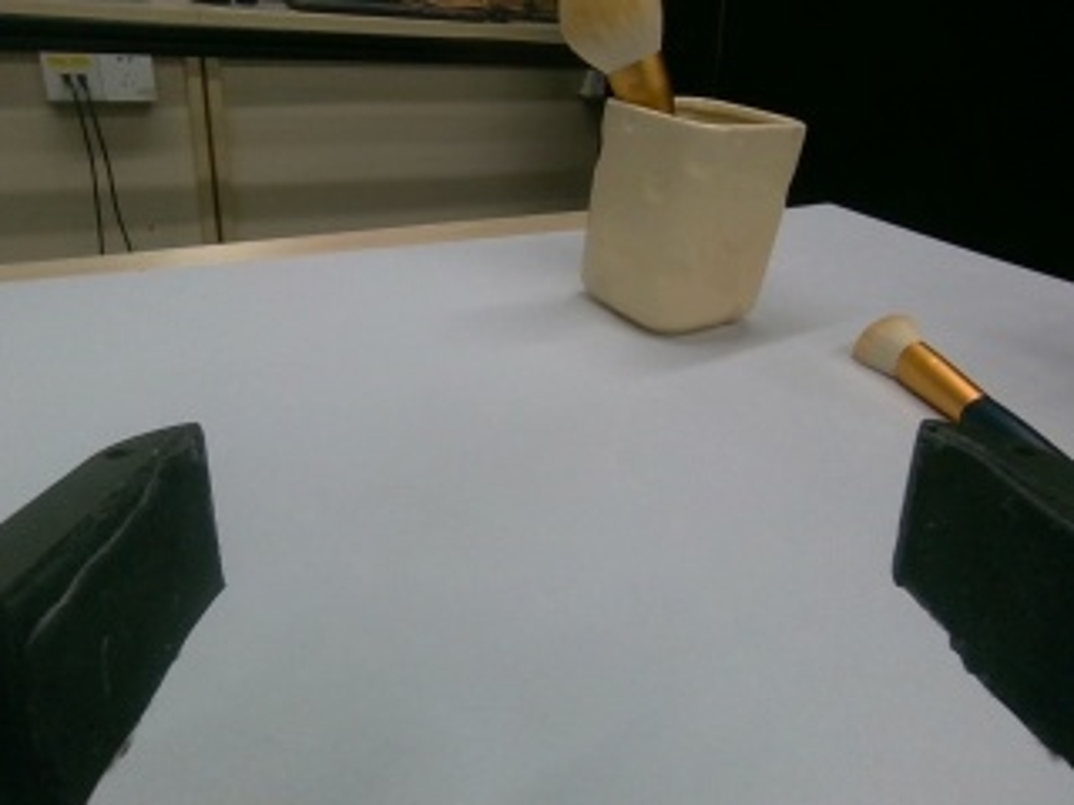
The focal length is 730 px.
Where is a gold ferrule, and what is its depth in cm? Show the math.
Pixel: (931, 377)
Edges: (901, 353), (966, 406)
Span in pixels = √((966 − 901)² + (406 − 353)²) = 84 px
Actual span ≈ 4.0 cm
Distance from the camera = focal length × actual span / span in pixels = 730 × 4.0 / 84 = 34.8 cm
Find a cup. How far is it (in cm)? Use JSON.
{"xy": [693, 176], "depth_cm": 34.1}
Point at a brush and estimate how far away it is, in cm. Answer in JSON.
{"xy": [619, 38], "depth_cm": 34.7}
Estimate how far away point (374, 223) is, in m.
1.68
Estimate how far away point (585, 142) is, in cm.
188.4
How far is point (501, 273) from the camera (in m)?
0.45
